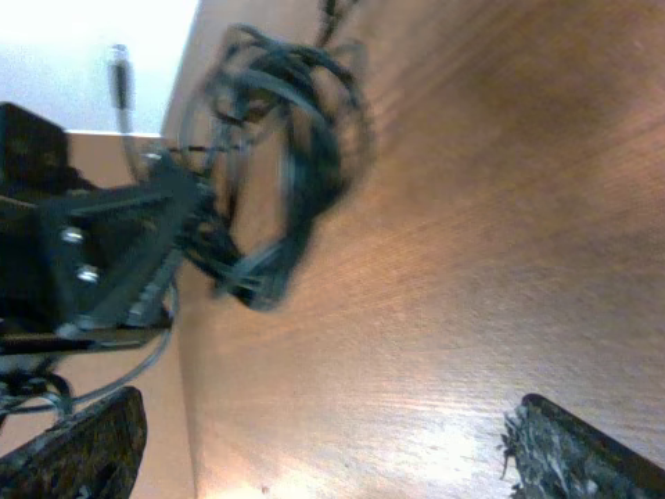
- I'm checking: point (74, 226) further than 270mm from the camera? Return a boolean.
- false
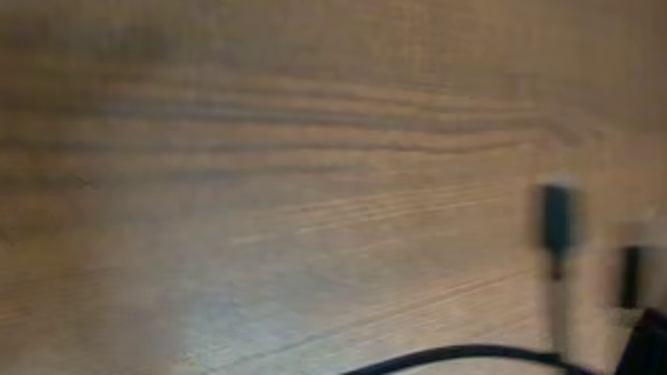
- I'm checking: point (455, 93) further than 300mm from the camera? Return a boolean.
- true
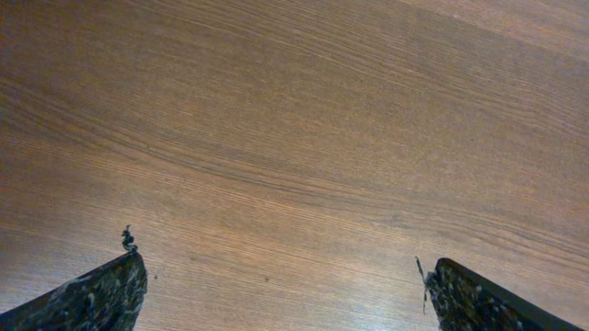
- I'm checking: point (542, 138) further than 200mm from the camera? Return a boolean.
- true
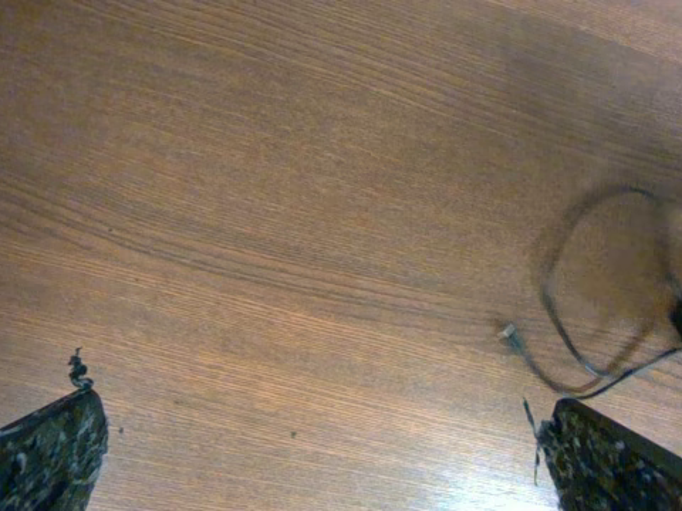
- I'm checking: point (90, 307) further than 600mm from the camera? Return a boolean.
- false
